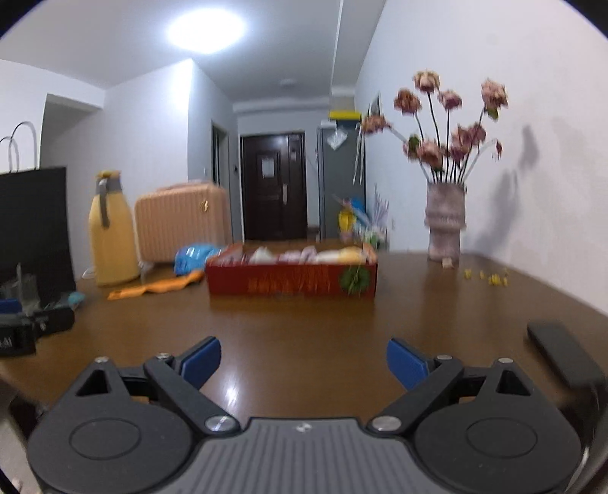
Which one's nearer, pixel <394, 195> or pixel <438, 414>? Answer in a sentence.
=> The nearer to the camera, of pixel <394, 195> and pixel <438, 414>, is pixel <438, 414>.
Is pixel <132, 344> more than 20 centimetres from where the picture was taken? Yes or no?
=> yes
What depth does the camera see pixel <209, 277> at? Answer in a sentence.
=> Judging by eye, pixel <209, 277> is 53 centimetres from the camera.
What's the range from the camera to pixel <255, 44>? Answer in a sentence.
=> In camera coordinates, pixel <255, 44> has a depth of 232 centimetres.
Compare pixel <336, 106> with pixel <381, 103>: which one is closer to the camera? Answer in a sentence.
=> Between pixel <336, 106> and pixel <381, 103>, the one more in the foreground is pixel <381, 103>.
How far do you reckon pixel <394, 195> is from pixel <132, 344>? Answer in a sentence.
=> As the crow flies, pixel <394, 195> to pixel <132, 344> is 208 centimetres.
